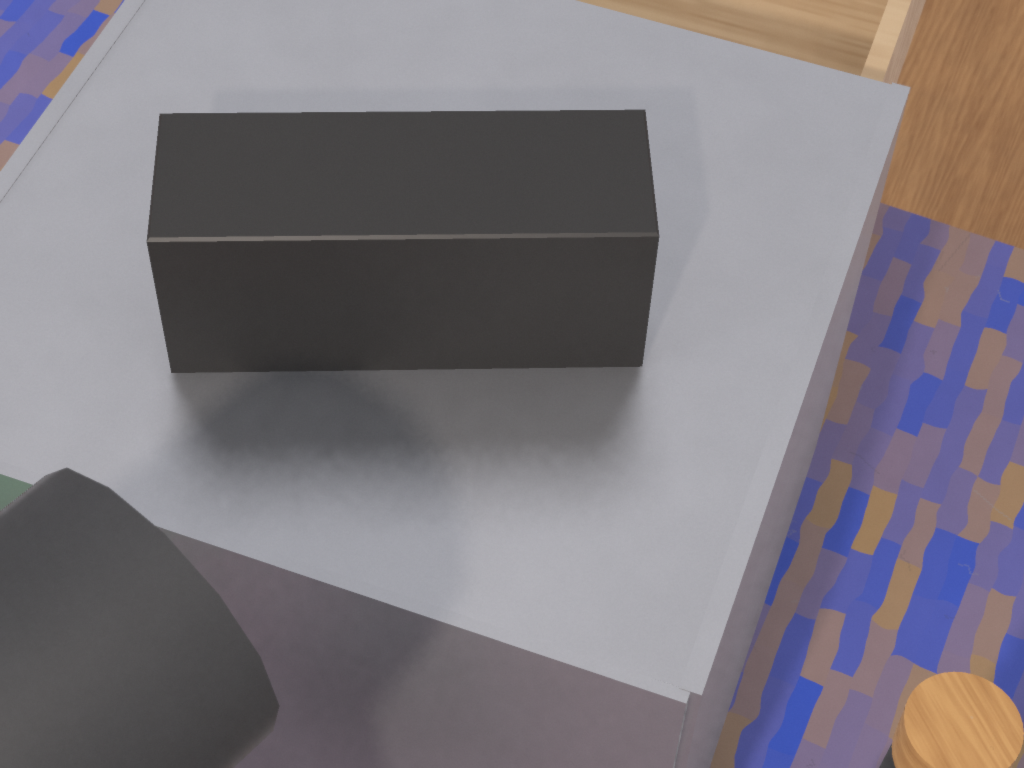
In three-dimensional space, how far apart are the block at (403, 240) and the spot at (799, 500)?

326 millimeters

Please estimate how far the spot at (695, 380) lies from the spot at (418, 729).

133 millimeters

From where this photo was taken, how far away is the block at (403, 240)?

528 millimeters

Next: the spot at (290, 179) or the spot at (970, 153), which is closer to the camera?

the spot at (290, 179)

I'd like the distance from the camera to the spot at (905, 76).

2019 millimeters

